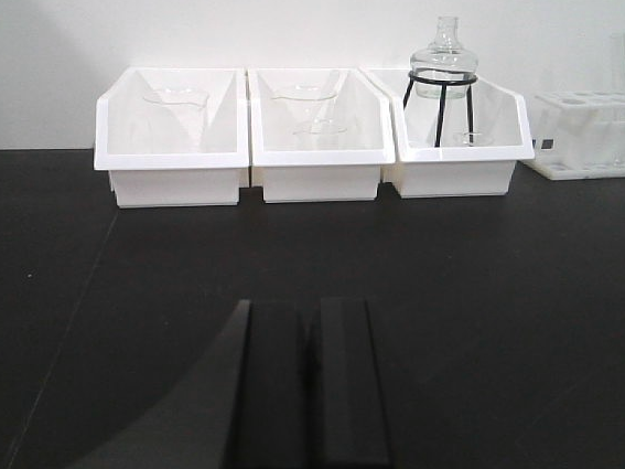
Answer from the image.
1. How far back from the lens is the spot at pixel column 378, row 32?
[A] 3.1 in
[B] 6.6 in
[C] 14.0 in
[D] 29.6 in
D
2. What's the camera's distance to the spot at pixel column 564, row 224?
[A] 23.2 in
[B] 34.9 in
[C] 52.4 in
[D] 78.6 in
A
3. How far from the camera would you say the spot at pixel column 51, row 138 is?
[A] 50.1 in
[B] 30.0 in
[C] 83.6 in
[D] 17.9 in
B
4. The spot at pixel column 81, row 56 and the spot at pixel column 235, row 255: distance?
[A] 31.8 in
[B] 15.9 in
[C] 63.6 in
B
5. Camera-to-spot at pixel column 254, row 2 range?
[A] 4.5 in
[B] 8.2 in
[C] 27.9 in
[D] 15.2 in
C
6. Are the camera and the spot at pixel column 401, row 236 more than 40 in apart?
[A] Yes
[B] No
B
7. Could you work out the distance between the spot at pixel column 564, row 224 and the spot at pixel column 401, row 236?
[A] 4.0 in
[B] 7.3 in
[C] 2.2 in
B
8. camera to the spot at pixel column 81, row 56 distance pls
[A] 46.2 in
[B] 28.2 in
B
